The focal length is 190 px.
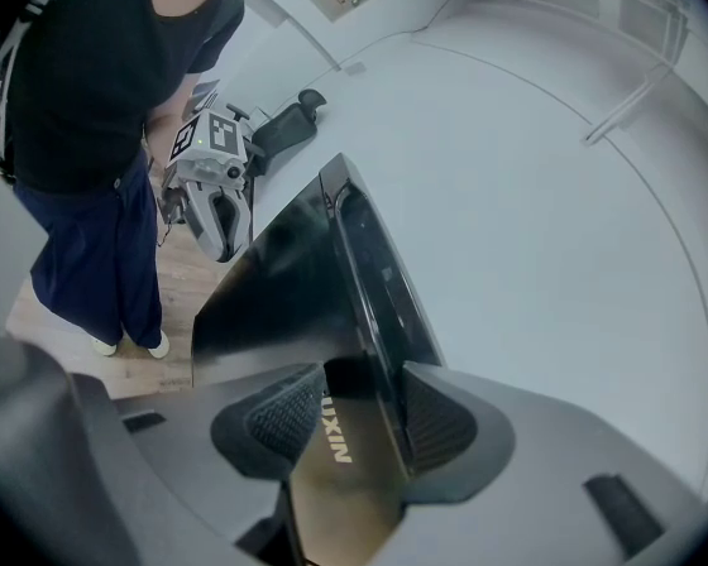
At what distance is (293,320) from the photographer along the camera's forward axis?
13.4 centimetres

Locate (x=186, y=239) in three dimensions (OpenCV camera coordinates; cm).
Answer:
(-120.0, -29.3, 109.7)

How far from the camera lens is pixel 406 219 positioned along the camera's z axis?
2.418 ft

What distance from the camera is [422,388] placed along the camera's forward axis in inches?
2.97

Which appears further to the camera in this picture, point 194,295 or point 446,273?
point 194,295

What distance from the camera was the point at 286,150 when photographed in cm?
148.4

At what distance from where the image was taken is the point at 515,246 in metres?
0.501

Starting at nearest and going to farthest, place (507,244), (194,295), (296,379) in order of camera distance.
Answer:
(296,379), (507,244), (194,295)

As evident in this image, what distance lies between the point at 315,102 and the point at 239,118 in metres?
0.686

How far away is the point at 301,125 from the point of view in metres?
1.257

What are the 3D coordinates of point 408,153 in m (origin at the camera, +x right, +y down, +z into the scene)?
(0.258, -0.611, 0.767)

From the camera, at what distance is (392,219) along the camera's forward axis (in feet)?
2.537

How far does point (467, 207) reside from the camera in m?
0.604

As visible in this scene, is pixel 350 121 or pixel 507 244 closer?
pixel 507 244

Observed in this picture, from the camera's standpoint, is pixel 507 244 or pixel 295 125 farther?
pixel 295 125

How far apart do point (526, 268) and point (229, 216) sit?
2.493 ft

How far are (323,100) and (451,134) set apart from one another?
3.739 feet

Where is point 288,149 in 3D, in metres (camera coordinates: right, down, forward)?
(-0.601, -1.200, 1.458)

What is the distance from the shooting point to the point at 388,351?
3.93 inches

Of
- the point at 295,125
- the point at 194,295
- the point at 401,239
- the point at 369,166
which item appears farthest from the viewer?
the point at 295,125

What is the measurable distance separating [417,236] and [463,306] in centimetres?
30.8

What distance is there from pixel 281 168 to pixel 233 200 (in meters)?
1.593

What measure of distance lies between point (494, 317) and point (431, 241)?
34.3cm
